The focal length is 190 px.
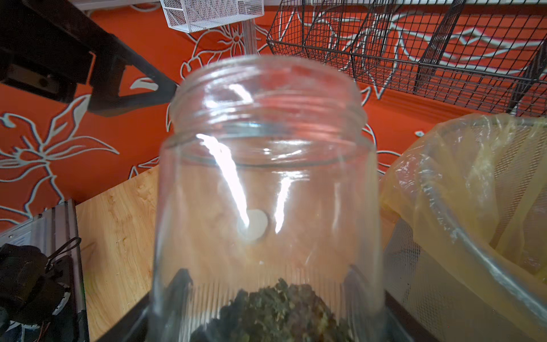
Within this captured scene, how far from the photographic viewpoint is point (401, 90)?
0.457 m

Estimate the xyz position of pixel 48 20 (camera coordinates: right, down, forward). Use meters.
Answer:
(-0.154, -0.096, 0.134)

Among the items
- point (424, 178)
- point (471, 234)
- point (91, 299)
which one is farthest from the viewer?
point (91, 299)

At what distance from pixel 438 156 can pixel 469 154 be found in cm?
8.6

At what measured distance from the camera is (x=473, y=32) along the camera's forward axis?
0.333m

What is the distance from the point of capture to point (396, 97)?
47.2cm

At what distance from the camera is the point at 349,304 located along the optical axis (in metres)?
0.083

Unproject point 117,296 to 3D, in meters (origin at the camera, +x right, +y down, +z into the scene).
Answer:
(-0.299, 0.241, 0.380)

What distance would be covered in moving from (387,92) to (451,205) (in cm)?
41.6

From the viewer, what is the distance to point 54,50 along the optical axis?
0.462 feet

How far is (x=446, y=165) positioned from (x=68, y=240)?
75.9 centimetres

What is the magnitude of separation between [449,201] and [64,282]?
2.150ft

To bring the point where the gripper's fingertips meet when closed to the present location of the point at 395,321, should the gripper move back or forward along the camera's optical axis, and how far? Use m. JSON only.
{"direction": "back", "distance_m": 0.034}

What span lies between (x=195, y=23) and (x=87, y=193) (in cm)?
58.7

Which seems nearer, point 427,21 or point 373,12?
point 427,21

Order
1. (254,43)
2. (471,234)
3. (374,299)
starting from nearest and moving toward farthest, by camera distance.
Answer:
(374,299), (471,234), (254,43)

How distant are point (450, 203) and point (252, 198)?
0.164 metres

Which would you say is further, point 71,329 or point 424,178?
point 71,329

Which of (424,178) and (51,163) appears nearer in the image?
(424,178)

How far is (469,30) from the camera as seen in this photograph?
336mm

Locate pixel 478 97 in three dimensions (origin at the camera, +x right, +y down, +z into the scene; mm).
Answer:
(406, -125, 367)

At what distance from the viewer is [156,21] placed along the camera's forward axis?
546 mm

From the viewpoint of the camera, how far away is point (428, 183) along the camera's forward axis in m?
0.168

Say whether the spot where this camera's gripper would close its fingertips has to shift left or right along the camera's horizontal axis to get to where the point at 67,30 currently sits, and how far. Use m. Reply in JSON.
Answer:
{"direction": "left", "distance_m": 0.155}

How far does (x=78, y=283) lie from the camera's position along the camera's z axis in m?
0.403

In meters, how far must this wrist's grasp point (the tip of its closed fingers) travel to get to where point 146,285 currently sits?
0.425

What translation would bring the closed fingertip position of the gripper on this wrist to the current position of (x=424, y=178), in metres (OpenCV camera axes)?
(0.141, -0.041, 0.077)
